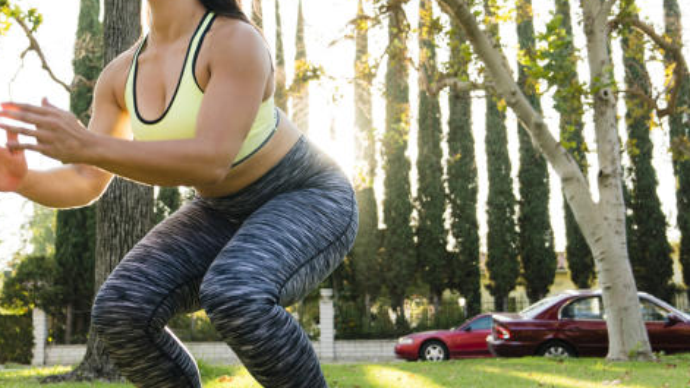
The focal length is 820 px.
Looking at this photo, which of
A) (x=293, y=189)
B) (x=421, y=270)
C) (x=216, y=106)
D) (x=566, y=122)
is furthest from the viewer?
(x=421, y=270)

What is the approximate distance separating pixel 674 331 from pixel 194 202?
49.4ft

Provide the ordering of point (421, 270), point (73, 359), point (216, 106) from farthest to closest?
point (421, 270) → point (73, 359) → point (216, 106)

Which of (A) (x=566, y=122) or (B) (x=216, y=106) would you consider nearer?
(B) (x=216, y=106)

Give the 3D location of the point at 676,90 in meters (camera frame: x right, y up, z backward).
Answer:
(5.88, 1.87, -15.03)

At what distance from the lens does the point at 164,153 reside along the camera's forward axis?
7.53 ft

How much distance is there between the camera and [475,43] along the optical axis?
13022mm

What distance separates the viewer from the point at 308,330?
26.4m

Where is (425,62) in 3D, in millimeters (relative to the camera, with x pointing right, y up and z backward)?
(1520, 2532, -15747)

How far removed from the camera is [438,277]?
3168 cm

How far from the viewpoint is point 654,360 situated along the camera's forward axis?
42.0 feet

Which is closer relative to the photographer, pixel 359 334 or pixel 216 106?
pixel 216 106

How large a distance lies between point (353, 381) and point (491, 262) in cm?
2386

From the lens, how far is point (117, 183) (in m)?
8.19

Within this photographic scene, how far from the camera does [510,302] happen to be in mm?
33028

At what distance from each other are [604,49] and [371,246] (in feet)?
62.5

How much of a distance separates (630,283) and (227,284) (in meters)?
12.4

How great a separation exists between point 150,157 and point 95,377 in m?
6.48

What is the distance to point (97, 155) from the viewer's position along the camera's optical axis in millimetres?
2184

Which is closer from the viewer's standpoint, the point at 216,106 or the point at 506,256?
the point at 216,106

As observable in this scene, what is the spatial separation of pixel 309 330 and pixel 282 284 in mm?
24148

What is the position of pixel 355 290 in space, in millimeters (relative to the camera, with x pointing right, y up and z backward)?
(347, -3727, -31776)

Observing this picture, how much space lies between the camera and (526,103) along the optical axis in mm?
13336
